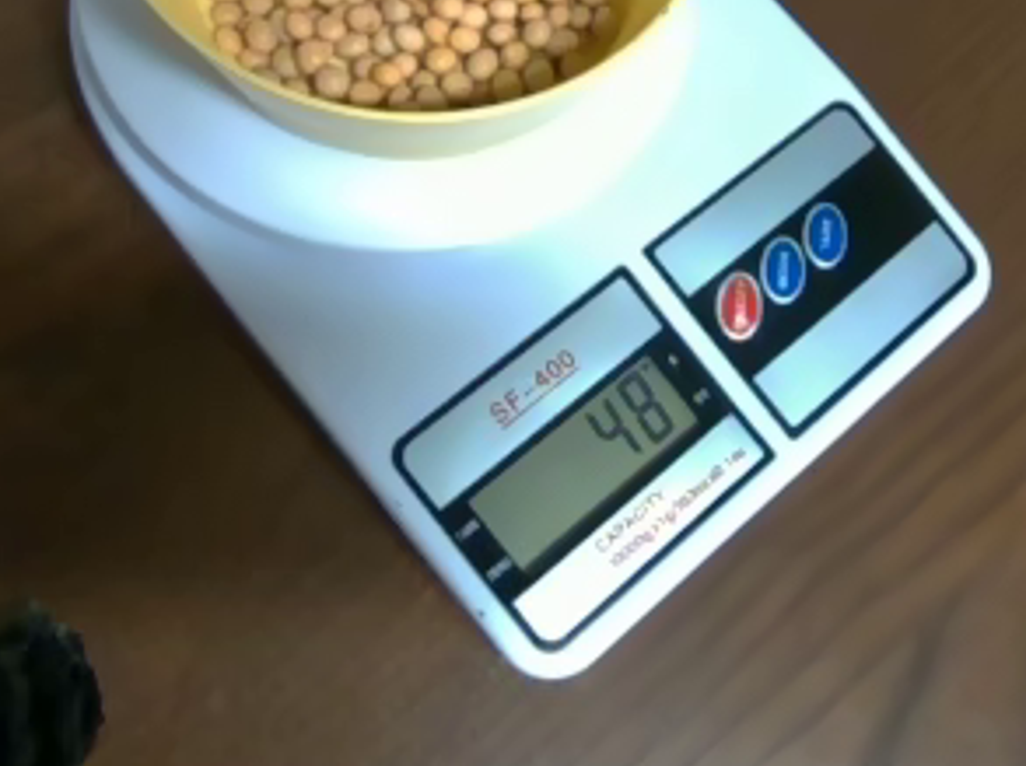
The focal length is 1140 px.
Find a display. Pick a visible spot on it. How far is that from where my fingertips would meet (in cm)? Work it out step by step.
Where the fingertips would meet: pixel (587, 678), depth ~ 9.5 cm
Display: pixel (632, 424), depth ~ 25.4 cm
Ahead = object depth - fingertip depth = 25.4 - 9.5 = 15.9 cm
Right of the fingertips ~ 0.8 cm
Down from the fingertips ~ -0.1 cm
Distance = sqrt(ahead**2 + right**2 + down**2) = sqrt(15.9**2 + 0.8**2 + (-0.1)**2) = 15.9 cm
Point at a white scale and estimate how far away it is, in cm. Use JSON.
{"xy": [583, 320], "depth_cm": 25.7}
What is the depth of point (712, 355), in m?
0.26
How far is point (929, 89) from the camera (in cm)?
31.8
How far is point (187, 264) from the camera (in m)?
0.27
